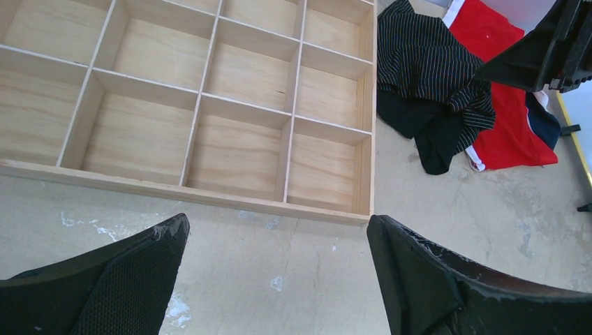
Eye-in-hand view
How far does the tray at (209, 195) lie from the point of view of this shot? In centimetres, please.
approximately 31 cm
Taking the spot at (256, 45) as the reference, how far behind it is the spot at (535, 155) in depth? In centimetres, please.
approximately 12 cm
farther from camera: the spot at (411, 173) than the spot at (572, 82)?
yes
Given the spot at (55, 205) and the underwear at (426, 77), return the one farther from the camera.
the underwear at (426, 77)
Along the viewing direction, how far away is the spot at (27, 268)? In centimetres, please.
approximately 29 cm
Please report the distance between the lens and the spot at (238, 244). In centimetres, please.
approximately 35 cm
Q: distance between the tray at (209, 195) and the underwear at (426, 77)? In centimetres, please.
approximately 35 cm
